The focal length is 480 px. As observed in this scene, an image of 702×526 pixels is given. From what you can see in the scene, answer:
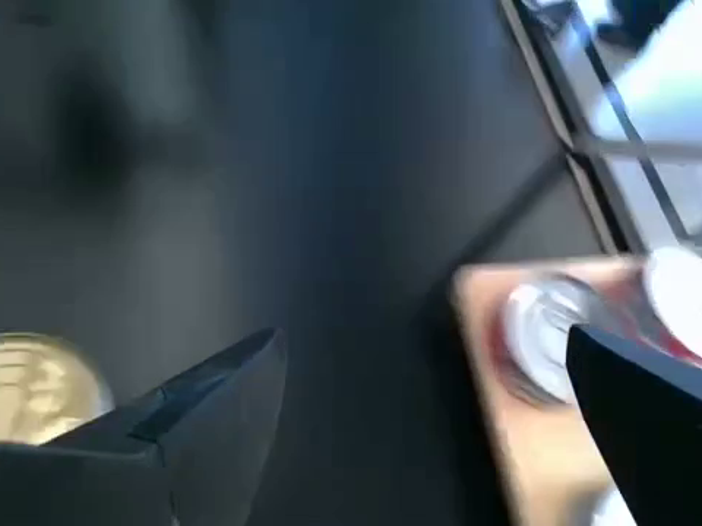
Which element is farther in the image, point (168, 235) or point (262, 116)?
point (262, 116)

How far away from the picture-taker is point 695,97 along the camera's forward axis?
2149 mm

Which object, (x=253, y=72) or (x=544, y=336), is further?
(x=253, y=72)

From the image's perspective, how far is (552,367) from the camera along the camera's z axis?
0.27m

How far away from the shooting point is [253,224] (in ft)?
1.16

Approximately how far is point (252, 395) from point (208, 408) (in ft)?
0.05

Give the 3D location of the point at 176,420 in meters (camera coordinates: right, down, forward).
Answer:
(-0.023, 0.021, 0.065)

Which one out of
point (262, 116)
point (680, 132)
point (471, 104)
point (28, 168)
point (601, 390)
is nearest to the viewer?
point (601, 390)

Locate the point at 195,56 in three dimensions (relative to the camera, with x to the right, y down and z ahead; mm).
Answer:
(-130, -174, 408)

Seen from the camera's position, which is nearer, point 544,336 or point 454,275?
point 544,336

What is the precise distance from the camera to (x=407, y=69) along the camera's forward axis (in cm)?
46.8

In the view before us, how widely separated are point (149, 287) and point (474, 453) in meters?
0.24

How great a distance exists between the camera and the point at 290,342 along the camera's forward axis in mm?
321

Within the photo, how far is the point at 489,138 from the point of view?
455 mm

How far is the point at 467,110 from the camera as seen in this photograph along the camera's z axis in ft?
1.53

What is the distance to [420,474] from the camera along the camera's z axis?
0.30m

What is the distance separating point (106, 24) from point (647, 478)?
470 millimetres

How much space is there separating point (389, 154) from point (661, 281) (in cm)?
23.4

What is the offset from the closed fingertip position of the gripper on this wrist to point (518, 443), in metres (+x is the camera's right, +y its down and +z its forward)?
(0.084, 0.092, 0.174)

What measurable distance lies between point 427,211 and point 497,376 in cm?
15.8

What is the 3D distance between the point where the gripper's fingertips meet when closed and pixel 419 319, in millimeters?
246

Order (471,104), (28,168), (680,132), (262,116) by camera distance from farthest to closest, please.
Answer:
(680,132)
(471,104)
(262,116)
(28,168)

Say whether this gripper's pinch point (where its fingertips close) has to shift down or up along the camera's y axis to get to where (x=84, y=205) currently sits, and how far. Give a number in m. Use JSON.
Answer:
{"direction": "up", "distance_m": 0.057}

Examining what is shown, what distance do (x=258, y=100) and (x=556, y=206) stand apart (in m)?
0.29

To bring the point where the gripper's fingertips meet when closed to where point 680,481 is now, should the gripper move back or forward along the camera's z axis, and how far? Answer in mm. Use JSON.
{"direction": "back", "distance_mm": 41}

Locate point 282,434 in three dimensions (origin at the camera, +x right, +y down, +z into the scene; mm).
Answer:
(-41, 106, 295)

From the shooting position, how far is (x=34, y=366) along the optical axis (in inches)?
9.95
